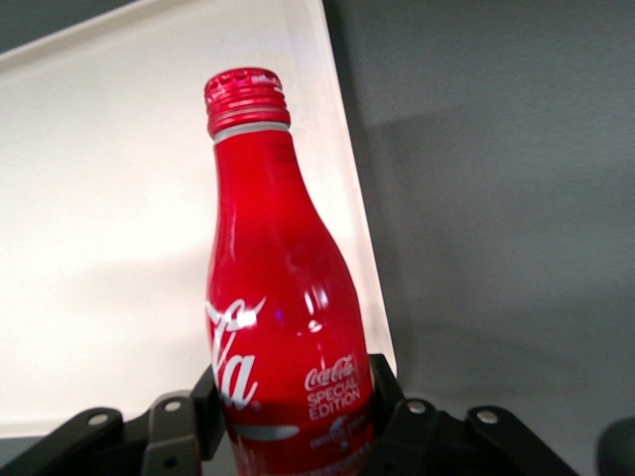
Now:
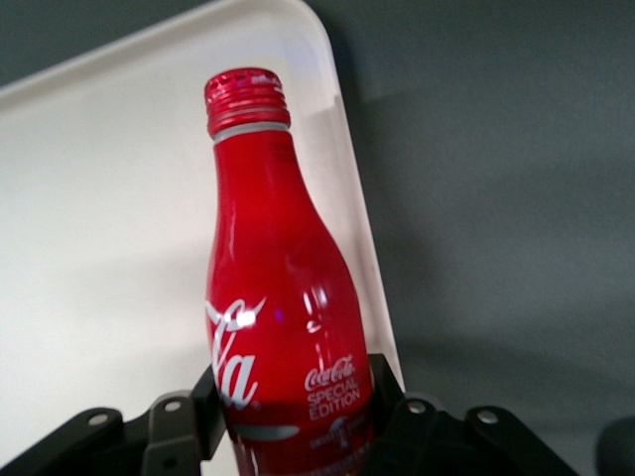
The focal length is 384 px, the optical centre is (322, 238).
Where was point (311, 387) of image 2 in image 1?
moved
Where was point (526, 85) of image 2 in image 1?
[480, 42]
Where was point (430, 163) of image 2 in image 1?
[403, 106]
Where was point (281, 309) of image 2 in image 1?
moved
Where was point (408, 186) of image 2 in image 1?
[385, 127]
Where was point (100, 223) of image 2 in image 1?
[121, 164]
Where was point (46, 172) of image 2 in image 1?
[72, 119]
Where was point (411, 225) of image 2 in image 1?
[387, 159]
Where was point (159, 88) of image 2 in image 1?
[175, 44]
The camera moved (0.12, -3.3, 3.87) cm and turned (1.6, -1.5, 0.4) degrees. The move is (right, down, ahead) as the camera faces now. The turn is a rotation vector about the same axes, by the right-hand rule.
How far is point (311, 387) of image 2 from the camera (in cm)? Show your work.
Same point in image 1: it moved, so can't triangulate
Depth ≈ 10.6 cm
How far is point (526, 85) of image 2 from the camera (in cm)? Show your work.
Same point in image 1: (480, 42)
Lens distortion: small
Corrected for the turn = (480, 42) rotated by (-1.6, 1.5, -0.4) degrees = (488, 52)
Shift in x = 488 - 526 = -38 px
Pixels from centre = 488 - 322 = 166 px
Depth = (focal length × move right - pixels from centre × move ahead) / shift = (384 × 0.12 - 166 × 3.87) / (-38) = (46.08 - 642.42) / (-38) = -596.34 / (-38) = 15.7 cm
